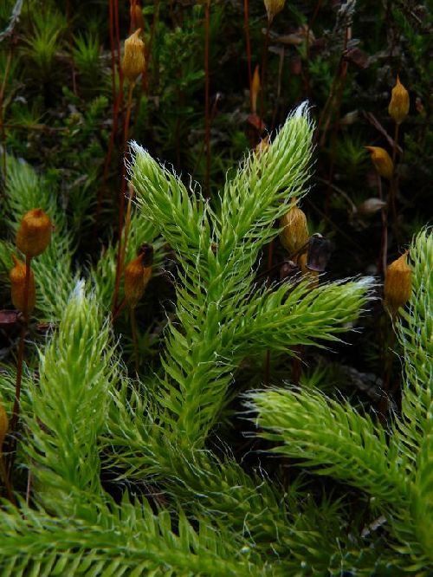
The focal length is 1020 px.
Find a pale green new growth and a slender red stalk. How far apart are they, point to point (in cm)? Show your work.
Pale green new growth: pixel (229, 275), depth ≈ 13.5 cm
Slender red stalk: pixel (122, 200), depth ≈ 15.4 cm
Offset in the image plane ≈ 2.0 cm
Depth offset = 15.4 - 13.5 = 1.9 cm
Total distance = sqrt(offset in the image plane^2 + depth offset^2) = sqrt(2.0^2 + 1.9^2) = 2.8 cm
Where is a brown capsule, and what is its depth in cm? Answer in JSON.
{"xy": [397, 284], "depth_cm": 13.1}
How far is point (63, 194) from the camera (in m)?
0.184
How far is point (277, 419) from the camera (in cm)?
11.5
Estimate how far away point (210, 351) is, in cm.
13.0
